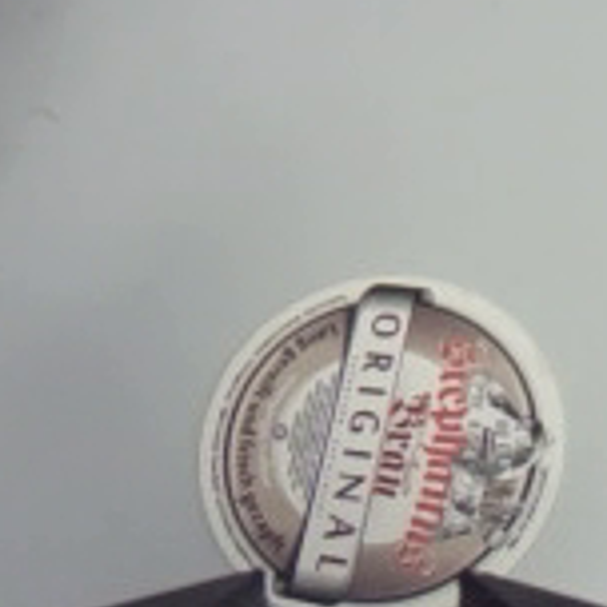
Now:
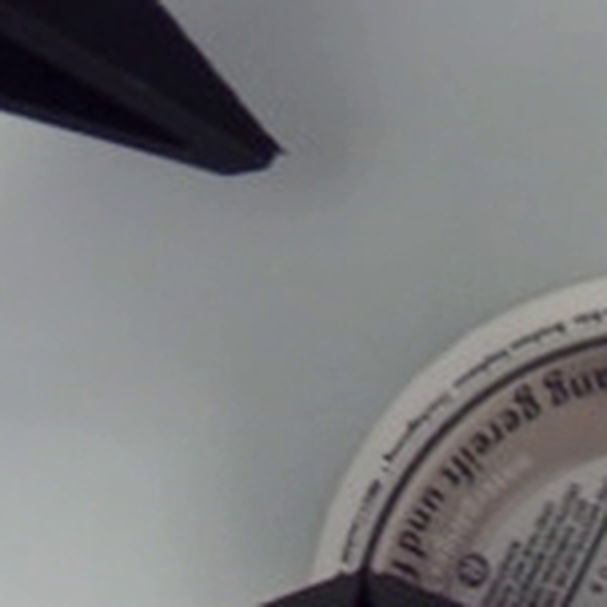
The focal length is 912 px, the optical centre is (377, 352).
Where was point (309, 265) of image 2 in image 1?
[175, 319]
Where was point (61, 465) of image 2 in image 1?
[36, 454]
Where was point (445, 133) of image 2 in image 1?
[237, 248]
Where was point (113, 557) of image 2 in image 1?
[76, 491]
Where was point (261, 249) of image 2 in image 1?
[147, 317]
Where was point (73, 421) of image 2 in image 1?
[42, 429]
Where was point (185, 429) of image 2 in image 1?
[115, 412]
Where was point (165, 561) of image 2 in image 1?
[110, 481]
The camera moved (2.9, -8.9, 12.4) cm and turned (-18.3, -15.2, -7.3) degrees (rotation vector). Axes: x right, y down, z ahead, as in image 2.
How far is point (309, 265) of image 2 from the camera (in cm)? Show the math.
Match in image 1: (175, 319)
Lens distortion: small
Corrected for the turn = (175, 319) rotated by (18.3, 15.2, 7.3) degrees = (442, 5)
Disparity in y = 5 - 265 = -260 px
Pixels from centre = 5 - 352 = -347 px
Depth = (focal length · move down - pixels from centre · move ahead) / disparity = (912 · (-8.9) - (-347) · 12.4) / (-260) = (-8116.8 - (-4302.8)) / (-260) = -3814 / (-260) = 14.7 cm
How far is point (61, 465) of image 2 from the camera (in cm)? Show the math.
Match in image 1: (36, 454)
Lens distortion: too large to triangulate
Depth ≈ 16.3 cm
